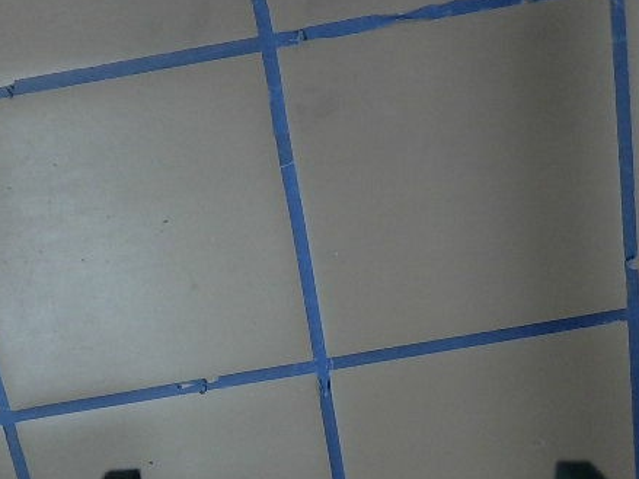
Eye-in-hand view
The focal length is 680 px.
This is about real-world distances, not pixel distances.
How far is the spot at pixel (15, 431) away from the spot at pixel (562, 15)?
Best guess: 506 millimetres.
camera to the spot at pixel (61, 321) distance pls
It's roughly 500 millimetres from the lens.
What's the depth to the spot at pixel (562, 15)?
About 466 millimetres.
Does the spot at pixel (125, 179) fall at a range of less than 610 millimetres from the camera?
Yes
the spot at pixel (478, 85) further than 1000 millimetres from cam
No
